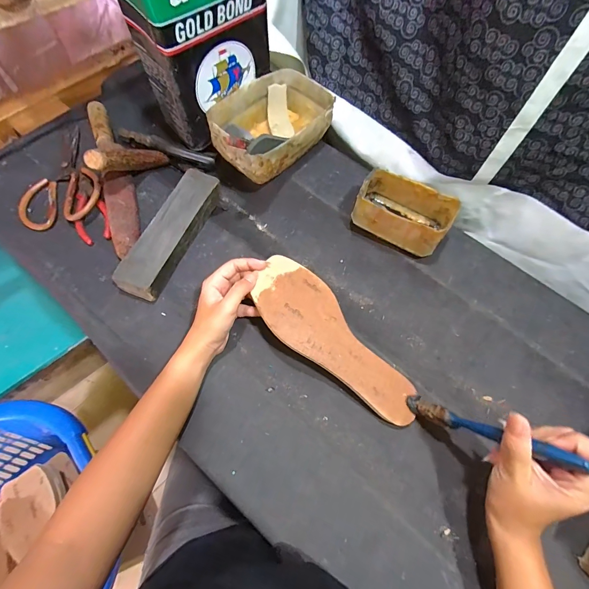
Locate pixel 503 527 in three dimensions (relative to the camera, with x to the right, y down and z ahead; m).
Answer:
(0.175, 0.195, 0.280)

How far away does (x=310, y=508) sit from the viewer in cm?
34.2

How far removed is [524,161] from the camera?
54.9 cm

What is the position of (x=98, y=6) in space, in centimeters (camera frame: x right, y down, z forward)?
(-46.9, -68.7, 79.8)

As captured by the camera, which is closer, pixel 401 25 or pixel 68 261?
pixel 68 261

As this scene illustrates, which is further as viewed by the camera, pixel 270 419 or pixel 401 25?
pixel 401 25

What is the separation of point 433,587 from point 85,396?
1225mm

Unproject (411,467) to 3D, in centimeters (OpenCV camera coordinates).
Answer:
(12.7, 18.8, 36.3)

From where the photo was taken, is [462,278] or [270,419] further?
[462,278]

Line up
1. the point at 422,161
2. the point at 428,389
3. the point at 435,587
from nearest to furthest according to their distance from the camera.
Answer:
the point at 435,587 → the point at 428,389 → the point at 422,161

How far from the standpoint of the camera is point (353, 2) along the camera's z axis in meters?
0.584

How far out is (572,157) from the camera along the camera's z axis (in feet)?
1.684

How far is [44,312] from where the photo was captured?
68.5cm

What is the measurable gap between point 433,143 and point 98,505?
0.679 m

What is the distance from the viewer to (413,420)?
380 mm

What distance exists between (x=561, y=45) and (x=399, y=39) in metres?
0.235

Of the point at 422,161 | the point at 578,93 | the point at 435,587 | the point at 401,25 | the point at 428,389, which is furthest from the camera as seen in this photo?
the point at 422,161

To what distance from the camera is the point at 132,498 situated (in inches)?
11.84

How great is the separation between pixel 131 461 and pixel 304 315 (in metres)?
0.219

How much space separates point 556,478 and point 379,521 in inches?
6.61

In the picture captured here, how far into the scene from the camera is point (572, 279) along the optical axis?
2.107 ft

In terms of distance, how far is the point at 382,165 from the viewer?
2.269 ft

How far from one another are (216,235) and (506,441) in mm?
408
